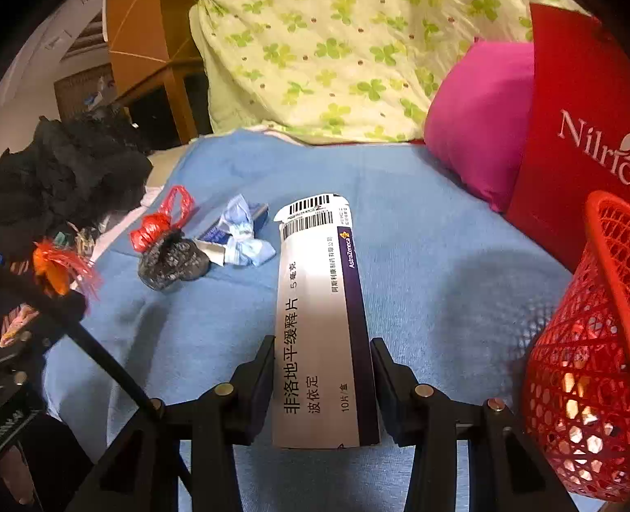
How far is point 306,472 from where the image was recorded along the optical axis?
4.66 inches

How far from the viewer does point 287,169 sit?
0.526m

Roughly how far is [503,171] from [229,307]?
0.412 metres

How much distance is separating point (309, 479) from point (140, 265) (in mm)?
291

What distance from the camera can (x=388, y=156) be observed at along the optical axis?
52.5 centimetres

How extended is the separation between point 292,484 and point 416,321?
16.2 cm

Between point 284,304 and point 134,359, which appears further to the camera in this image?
point 134,359

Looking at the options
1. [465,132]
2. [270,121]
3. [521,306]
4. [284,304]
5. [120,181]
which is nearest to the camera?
[284,304]

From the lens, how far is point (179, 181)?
1.885 ft

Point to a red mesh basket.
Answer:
(589, 354)

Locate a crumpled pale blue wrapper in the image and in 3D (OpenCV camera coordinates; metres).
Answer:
(244, 240), at (-0.077, -0.017, 0.266)

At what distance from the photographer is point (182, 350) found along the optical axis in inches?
8.24

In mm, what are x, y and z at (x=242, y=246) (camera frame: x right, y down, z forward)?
(-78, -11, 264)

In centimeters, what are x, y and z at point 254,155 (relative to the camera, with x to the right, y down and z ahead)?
(-15.2, -25.4, 58.6)

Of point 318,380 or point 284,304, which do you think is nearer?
point 318,380

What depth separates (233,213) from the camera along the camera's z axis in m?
0.253

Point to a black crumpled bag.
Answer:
(172,261)

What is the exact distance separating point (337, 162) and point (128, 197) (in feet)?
1.979

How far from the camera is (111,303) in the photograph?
0.280 metres

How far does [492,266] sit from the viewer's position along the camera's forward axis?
0.230 meters
